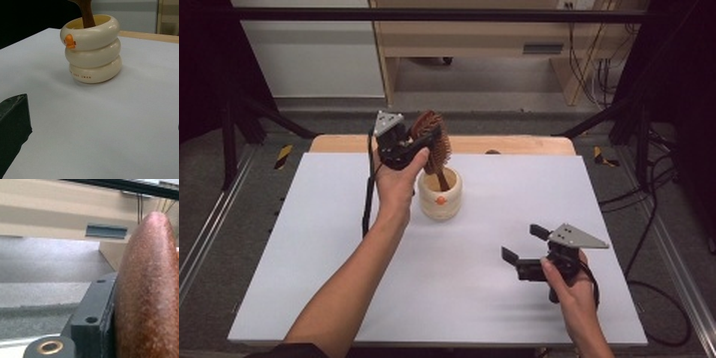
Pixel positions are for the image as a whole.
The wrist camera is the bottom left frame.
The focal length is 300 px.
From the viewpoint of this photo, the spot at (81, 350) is 0.08 m away.
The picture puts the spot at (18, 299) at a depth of 1.49 m.
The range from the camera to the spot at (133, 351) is 0.07 m.
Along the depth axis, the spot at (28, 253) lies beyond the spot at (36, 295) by 0.36 m.
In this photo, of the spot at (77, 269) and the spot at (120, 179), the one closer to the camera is the spot at (120, 179).
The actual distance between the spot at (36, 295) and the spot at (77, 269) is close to 0.37 m.
